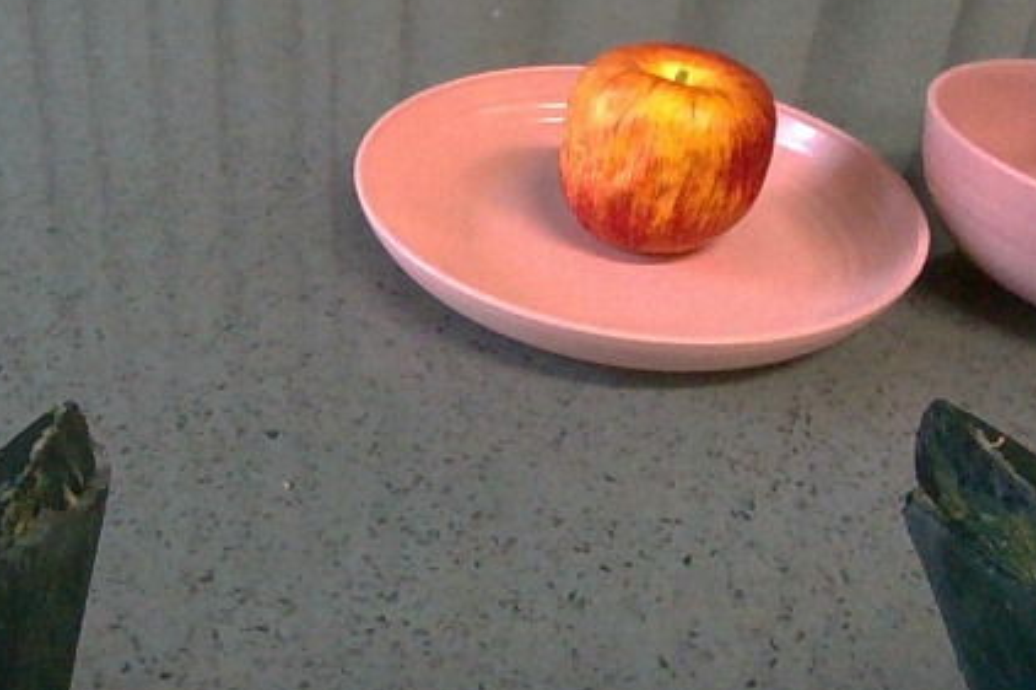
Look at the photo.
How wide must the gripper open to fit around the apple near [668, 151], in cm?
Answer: Approximately 6.4 centimetres.
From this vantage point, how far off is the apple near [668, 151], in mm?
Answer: Approximately 299 millimetres.
